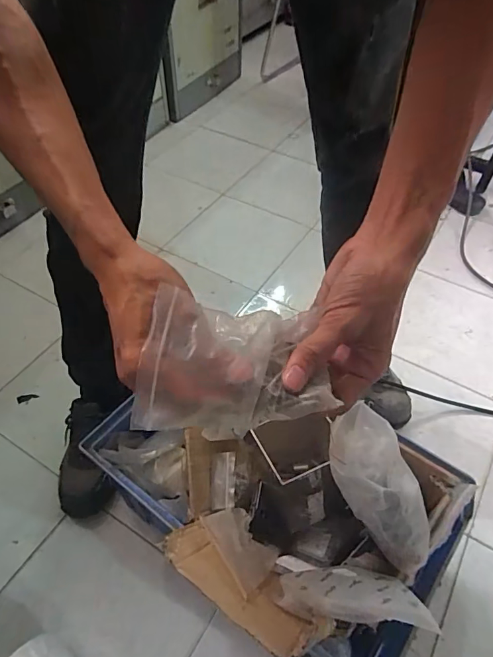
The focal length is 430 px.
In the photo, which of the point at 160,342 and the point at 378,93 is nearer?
the point at 160,342

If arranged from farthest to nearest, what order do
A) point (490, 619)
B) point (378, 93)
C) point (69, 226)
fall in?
point (490, 619), point (378, 93), point (69, 226)

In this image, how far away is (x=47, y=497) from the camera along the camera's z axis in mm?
738

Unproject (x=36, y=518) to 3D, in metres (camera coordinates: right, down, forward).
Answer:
(-0.369, 0.334, 0.715)

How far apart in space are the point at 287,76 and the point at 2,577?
1.932 metres

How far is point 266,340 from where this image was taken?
29.3 centimetres

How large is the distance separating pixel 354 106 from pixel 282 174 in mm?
993

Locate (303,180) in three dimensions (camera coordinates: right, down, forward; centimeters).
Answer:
(19.7, -50.3, 154.1)

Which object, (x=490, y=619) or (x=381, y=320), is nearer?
(x=381, y=320)

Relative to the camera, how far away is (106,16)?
43.3 cm

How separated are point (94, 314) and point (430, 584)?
25.30 inches

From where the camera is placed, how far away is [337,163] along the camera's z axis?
0.616 m

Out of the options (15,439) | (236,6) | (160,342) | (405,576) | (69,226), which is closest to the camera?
(160,342)

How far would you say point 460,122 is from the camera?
11.22 inches

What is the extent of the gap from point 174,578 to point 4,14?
0.728 m

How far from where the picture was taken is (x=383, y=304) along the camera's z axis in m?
0.298

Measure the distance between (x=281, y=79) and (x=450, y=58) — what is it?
69.63 inches

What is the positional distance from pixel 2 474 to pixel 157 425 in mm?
651

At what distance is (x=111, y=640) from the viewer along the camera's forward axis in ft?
1.994

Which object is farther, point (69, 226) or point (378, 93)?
point (378, 93)

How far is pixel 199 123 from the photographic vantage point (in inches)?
68.12

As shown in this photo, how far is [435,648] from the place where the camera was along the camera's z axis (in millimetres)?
606

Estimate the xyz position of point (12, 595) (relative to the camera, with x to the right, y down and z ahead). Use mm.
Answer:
(-371, 426, 636)
